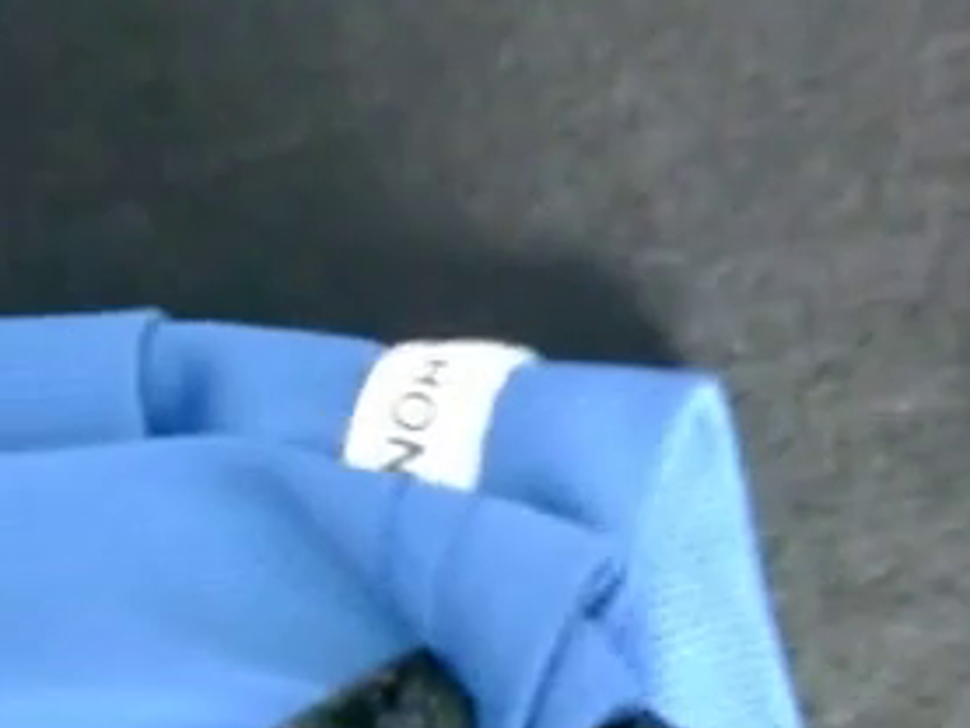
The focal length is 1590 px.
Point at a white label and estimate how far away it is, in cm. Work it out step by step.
Position in the image: (421, 421)
Endpoints: (418, 477), (451, 345)
Size in pixels = √((451 − 418)² + (477 − 345)²) = 136 px
Actual size ≈ 1.2 cm
Distance = focal length × actual size ÷ size in pixels = 1590 × 1.2 ÷ 136 = 14.0 cm
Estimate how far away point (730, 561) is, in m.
0.144
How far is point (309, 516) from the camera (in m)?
0.140
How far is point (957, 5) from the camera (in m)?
0.151
